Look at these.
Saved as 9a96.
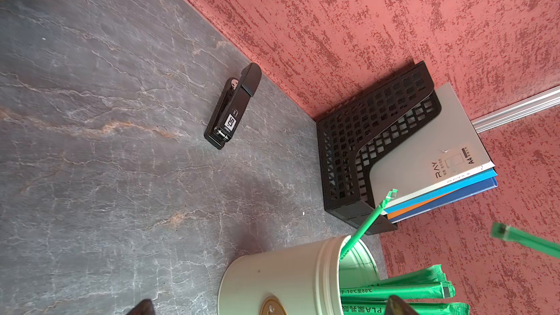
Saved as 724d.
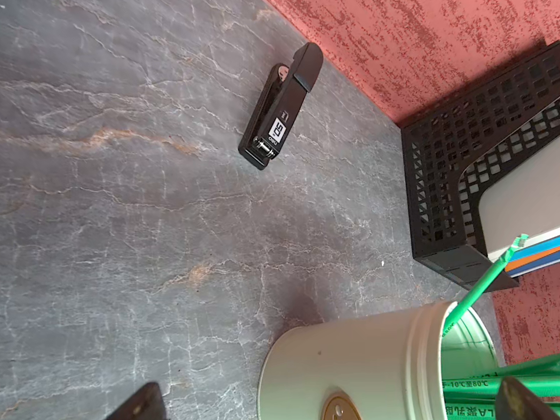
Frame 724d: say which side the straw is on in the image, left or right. Right.
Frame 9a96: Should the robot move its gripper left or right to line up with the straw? Right.
